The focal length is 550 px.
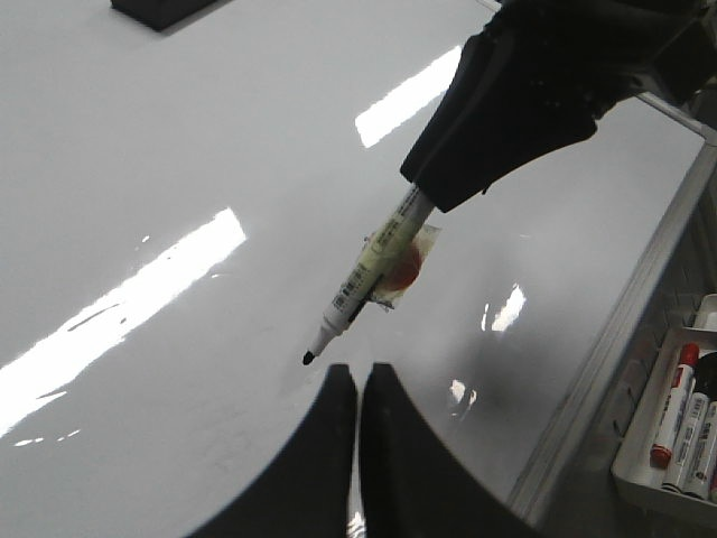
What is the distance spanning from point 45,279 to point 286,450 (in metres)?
0.253

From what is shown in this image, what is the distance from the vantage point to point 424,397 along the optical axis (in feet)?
0.988

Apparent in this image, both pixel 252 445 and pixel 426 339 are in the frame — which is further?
pixel 426 339

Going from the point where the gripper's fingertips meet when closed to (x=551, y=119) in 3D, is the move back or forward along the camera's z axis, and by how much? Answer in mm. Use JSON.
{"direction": "forward", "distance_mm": 104}

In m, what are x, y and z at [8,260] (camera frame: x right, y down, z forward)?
(-0.179, 0.007, 0.284)

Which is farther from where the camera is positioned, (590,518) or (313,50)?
(313,50)

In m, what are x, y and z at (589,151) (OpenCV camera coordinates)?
(0.202, -0.083, 0.487)

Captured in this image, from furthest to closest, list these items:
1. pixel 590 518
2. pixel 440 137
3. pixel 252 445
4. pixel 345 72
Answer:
1. pixel 345 72
2. pixel 590 518
3. pixel 252 445
4. pixel 440 137

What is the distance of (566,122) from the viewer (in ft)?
0.725

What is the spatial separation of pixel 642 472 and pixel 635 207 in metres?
0.210

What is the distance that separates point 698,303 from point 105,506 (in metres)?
0.617

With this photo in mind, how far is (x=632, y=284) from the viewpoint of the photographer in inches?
15.87

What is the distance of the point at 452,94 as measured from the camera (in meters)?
0.251

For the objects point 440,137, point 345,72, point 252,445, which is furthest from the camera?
point 345,72

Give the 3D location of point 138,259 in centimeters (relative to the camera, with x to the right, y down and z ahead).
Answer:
(-12.1, 0.7, 30.5)

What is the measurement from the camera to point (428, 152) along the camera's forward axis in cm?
23.7

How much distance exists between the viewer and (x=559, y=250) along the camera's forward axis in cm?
40.2

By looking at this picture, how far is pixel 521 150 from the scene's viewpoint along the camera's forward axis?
0.741 ft

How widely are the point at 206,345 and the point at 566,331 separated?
0.224m

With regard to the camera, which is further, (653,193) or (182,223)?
(653,193)

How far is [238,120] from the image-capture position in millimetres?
395

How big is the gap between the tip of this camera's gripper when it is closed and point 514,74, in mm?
150

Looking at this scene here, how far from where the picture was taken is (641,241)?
434 mm

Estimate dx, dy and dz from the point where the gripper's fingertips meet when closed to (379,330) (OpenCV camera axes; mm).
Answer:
(12, 15, 203)

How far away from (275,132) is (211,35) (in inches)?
4.64

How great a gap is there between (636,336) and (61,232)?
1.203ft

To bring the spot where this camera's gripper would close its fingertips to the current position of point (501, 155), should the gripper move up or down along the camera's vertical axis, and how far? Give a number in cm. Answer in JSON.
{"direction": "up", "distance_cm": 7.0}
